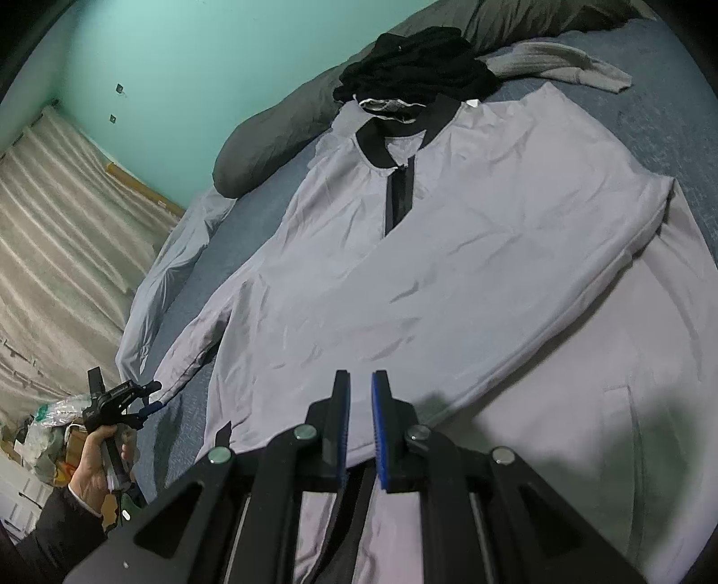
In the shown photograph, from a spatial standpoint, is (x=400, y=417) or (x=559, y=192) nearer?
(x=400, y=417)

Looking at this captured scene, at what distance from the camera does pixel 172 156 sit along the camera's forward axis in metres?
1.14

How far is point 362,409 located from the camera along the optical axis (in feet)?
0.54

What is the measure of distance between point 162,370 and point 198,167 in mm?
1283

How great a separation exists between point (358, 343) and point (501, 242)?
0.383ft

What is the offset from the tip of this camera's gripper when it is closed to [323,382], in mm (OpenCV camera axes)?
(-28, 18, 73)

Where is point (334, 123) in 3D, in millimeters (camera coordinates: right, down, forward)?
(-44, -332, 413)

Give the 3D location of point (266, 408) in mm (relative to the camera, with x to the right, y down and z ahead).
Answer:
(-85, 90, 235)

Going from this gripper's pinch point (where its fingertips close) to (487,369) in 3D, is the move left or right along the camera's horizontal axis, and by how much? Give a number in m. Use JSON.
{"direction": "right", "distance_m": 0.064}

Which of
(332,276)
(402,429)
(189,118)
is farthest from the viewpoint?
(189,118)

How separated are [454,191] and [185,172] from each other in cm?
168.2

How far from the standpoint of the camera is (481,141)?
224 millimetres

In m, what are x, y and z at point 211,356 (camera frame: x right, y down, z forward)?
(-0.241, 0.074, 0.403)

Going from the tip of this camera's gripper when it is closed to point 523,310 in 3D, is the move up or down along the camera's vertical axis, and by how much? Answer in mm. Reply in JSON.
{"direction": "up", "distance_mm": 37}

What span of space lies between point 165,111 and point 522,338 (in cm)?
166.7

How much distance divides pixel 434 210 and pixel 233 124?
1.26 meters

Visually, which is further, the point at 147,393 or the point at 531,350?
the point at 147,393

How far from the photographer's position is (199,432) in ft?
1.03

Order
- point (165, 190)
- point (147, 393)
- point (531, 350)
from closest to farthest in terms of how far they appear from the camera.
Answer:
point (531, 350) → point (147, 393) → point (165, 190)

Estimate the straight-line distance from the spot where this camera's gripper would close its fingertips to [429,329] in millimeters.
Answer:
58

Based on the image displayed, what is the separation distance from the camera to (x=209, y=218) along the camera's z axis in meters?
1.03

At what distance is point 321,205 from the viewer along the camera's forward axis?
35.3cm

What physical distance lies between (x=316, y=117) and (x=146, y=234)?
144.9cm

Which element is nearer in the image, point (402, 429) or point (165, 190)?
point (402, 429)

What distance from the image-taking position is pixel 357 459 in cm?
14.0

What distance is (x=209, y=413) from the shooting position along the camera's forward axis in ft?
0.94

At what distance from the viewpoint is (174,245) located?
110.7cm
